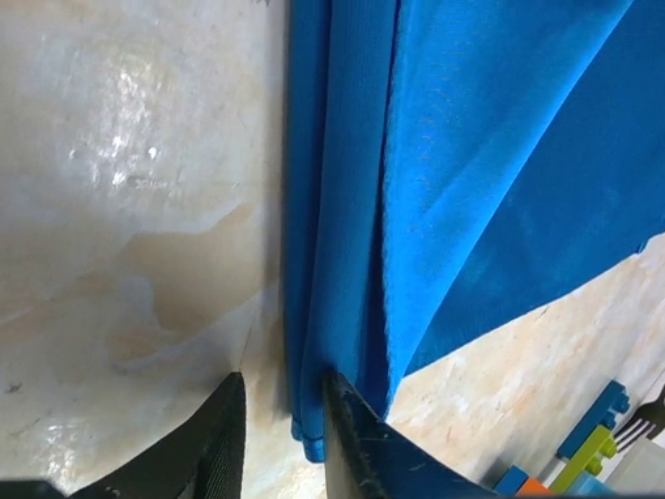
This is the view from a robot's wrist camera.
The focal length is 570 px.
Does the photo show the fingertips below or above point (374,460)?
above

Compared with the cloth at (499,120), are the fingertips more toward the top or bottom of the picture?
bottom

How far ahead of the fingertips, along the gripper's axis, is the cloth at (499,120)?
6.2cm

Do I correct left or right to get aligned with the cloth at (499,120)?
right

